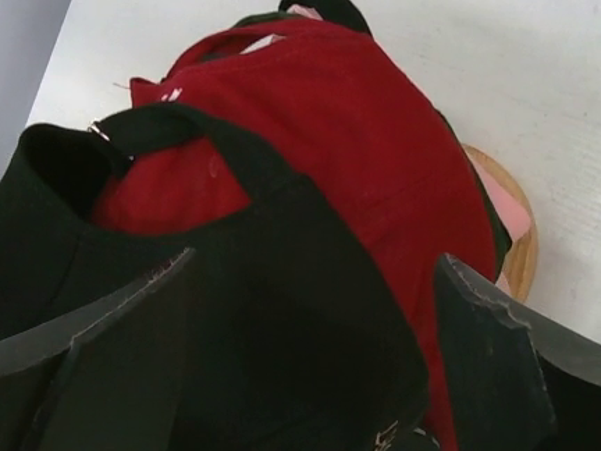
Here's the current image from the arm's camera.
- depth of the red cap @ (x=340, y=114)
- Somewhere near 18.6cm.
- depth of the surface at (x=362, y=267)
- Somewhere near 17.7cm.
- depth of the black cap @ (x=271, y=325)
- Somewhere near 17.6cm.
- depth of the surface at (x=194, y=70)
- Somewhere near 21.0cm.
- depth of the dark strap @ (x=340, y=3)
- Somewhere near 23.6cm.
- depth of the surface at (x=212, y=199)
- Somewhere near 18.4cm.
